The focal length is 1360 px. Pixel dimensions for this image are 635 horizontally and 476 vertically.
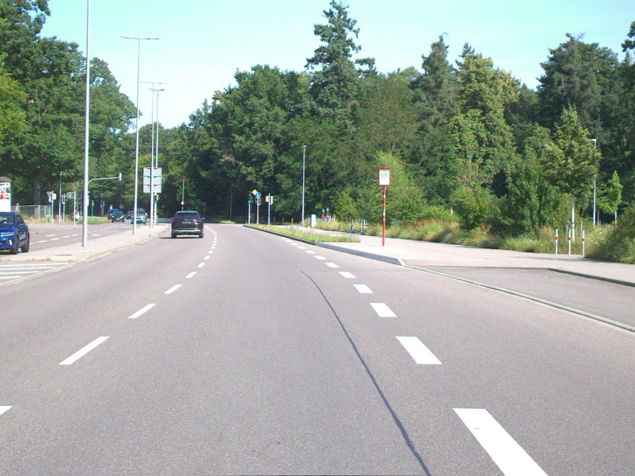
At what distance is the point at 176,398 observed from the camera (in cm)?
1084

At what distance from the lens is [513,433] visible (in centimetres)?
922

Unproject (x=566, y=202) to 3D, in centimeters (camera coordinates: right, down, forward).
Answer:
(1115, -161, 6106)

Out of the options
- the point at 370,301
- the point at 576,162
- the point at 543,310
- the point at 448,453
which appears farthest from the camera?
the point at 576,162

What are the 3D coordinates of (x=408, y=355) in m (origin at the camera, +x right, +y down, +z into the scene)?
(0.94, 1.20, 14.05)

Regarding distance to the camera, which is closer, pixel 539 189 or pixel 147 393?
pixel 147 393

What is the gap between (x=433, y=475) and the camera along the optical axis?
306 inches

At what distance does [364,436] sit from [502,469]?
1.41 metres

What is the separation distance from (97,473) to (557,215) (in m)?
54.1

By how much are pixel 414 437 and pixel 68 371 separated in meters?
4.54

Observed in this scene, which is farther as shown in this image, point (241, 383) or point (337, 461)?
point (241, 383)

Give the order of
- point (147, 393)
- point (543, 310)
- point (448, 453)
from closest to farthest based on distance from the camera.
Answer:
point (448, 453), point (147, 393), point (543, 310)

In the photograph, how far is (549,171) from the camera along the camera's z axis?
6103 cm

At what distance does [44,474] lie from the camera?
783cm

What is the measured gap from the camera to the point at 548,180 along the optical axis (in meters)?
61.1

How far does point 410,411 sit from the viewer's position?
33.3 feet

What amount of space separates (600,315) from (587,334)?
278cm

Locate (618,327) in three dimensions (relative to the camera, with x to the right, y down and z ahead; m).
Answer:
(3.98, 1.17, 17.95)

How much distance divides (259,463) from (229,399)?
2715 millimetres

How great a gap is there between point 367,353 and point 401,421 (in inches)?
174

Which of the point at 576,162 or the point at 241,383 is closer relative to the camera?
the point at 241,383

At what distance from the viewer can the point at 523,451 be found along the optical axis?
8.57 meters

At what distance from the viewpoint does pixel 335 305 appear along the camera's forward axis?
68.4 feet
